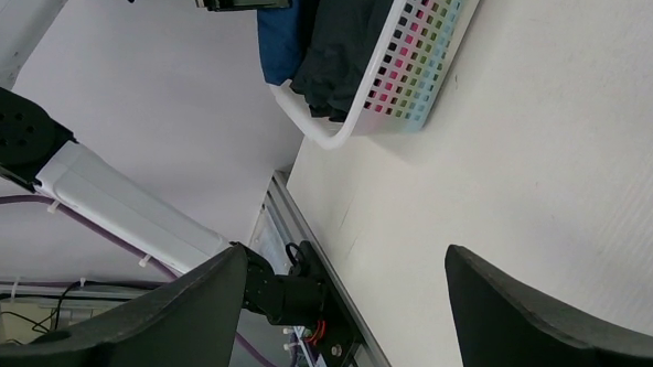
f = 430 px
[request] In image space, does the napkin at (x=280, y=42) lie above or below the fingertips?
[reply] Above.
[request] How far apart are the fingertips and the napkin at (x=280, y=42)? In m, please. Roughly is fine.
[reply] 0.41 metres.
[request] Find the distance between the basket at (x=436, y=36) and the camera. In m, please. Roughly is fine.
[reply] 0.37 metres.
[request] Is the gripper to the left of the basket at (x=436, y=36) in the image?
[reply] Yes.
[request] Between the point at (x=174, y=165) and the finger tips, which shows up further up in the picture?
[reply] The point at (x=174, y=165).
